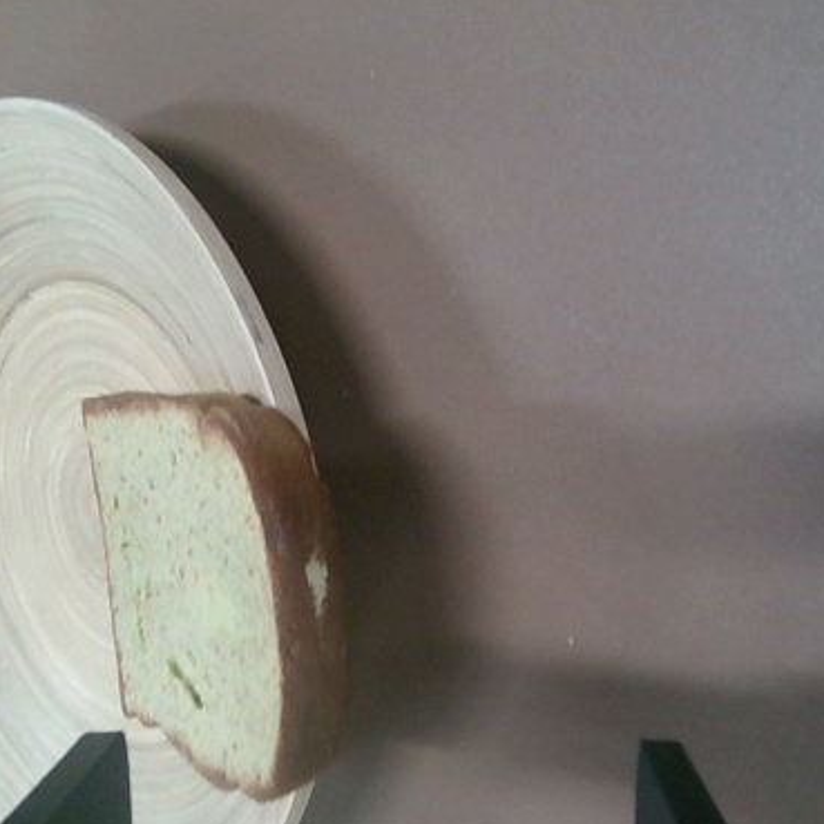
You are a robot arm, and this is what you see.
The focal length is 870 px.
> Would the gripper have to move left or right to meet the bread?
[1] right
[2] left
[2]
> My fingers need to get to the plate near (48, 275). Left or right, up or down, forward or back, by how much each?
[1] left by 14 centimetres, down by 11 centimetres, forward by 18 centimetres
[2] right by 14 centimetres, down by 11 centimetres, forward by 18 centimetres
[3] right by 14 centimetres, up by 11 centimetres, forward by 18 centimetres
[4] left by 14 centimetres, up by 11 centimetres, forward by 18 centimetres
[4]
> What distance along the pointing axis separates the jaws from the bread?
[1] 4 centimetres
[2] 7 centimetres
[2]
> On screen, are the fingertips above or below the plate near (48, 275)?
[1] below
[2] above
[1]
